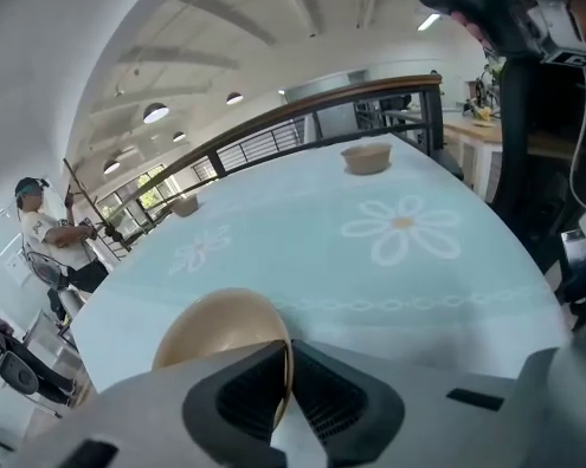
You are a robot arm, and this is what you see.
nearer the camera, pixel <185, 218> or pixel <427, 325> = pixel <427, 325>
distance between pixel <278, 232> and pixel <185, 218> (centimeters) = 47.0
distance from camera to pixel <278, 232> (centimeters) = 29.1
